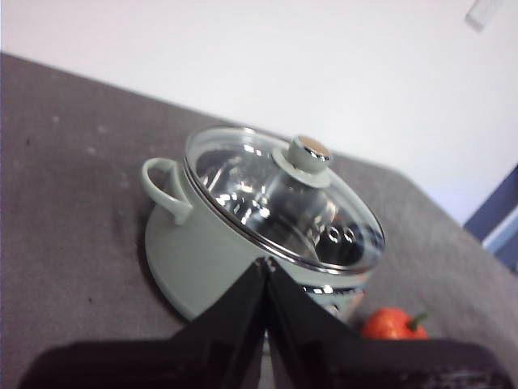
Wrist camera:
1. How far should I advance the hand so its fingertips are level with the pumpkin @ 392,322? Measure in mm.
250 mm
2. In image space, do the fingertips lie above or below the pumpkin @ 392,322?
Above
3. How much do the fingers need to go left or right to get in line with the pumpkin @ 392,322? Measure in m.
Right by 0.155 m
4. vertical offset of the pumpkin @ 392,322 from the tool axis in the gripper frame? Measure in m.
Down by 0.230 m
